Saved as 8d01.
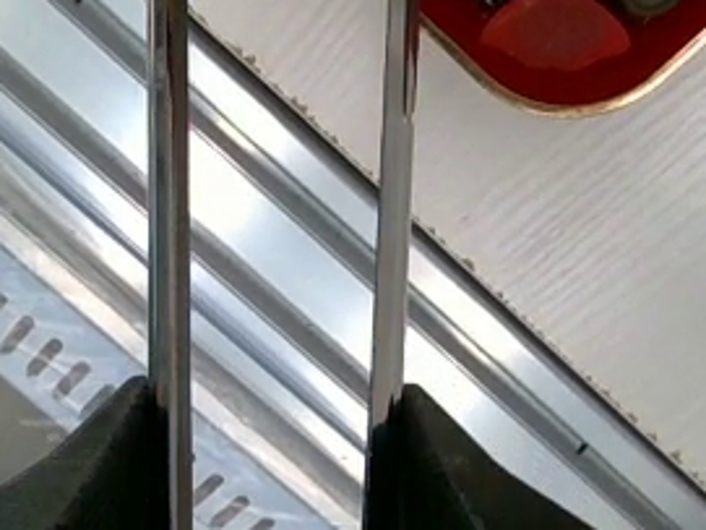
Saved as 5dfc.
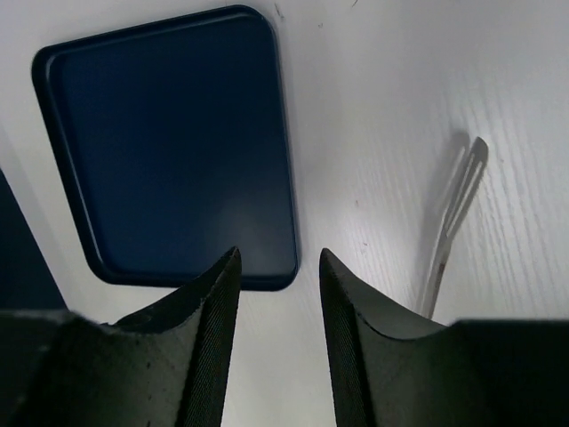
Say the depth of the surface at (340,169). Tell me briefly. Approximately 0.223 m.
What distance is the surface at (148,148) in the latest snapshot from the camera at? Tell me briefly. 0.257 m, roughly.
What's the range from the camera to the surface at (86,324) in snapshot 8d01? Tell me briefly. 0.308 m, roughly.
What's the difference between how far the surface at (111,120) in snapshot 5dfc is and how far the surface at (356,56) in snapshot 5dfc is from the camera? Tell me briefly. 0.057 m.
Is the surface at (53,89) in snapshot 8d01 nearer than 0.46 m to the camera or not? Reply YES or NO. YES.
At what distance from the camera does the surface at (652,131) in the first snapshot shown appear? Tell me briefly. 0.263 m from the camera.
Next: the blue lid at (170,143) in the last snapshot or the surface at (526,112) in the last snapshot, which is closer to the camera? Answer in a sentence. That's the surface at (526,112) in the last snapshot.
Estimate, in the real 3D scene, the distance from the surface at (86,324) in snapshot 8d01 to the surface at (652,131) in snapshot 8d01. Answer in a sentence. I get 0.171 m.
